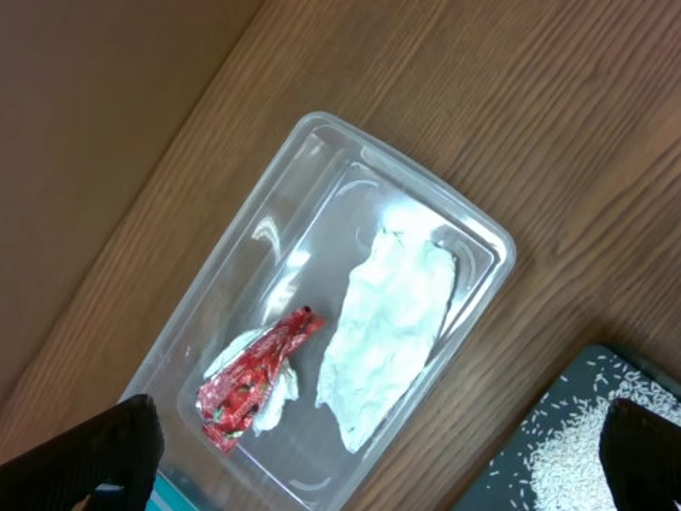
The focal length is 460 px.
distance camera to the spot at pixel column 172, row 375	44.2 centimetres
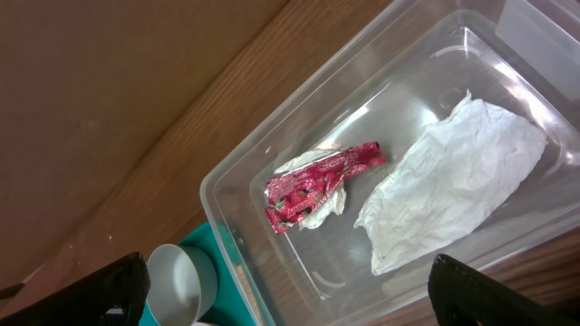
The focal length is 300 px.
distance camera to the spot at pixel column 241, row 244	40.8 centimetres
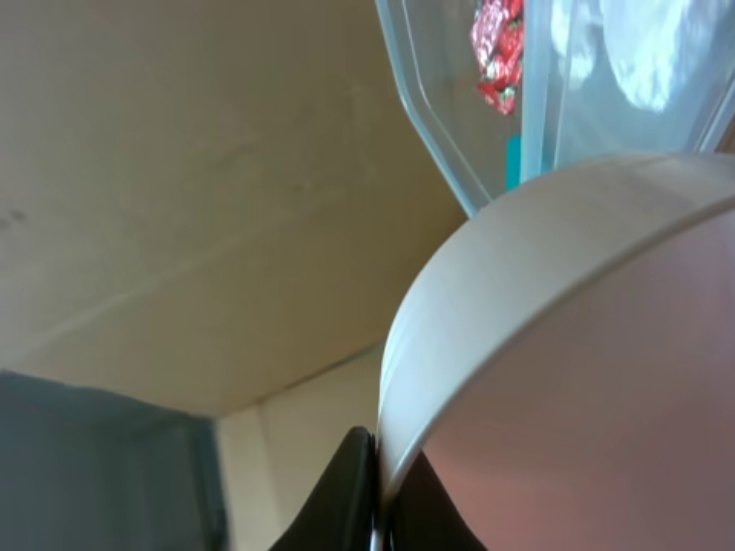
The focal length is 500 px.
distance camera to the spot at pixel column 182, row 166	59.7 centimetres
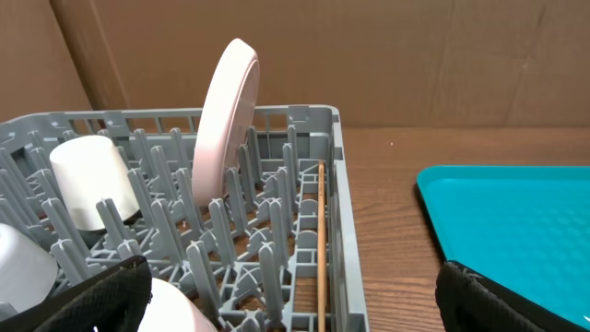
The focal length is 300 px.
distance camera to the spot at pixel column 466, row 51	51.4 centimetres
